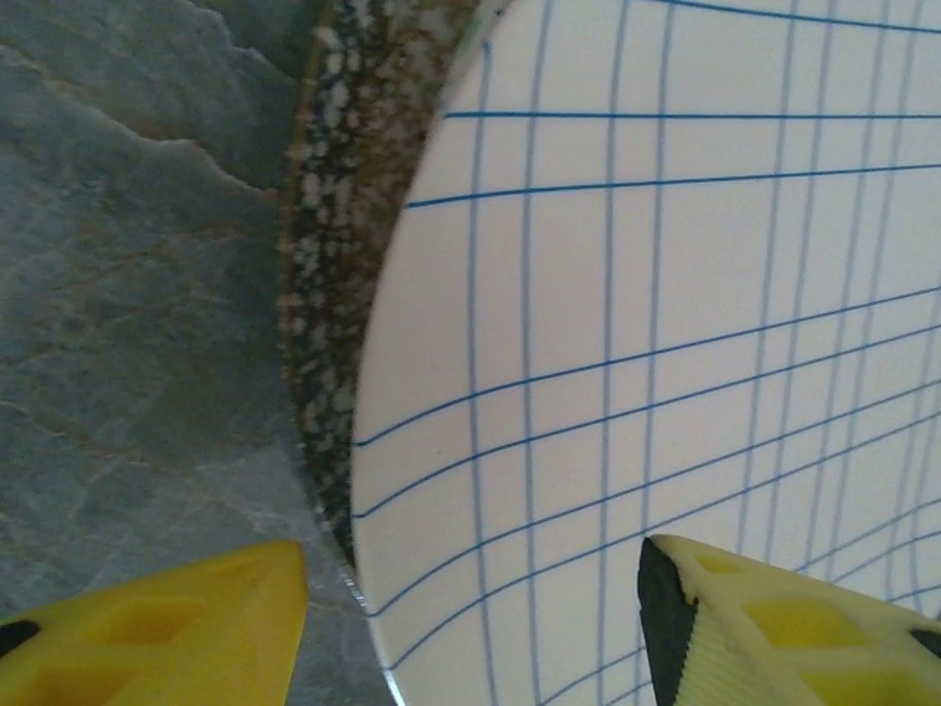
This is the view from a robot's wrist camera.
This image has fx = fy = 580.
What planar nudge makes the fingers point straight at the speckled dark-rimmed plate at (324, 294), in cm?
Adjust 2.5 centimetres left and 3.8 centimetres up.
How far ahead of the fingertips is the speckled dark-rimmed plate at (324, 294), measured along the gripper's pointing direction, in cm?
Approx. 2.3 centimetres.
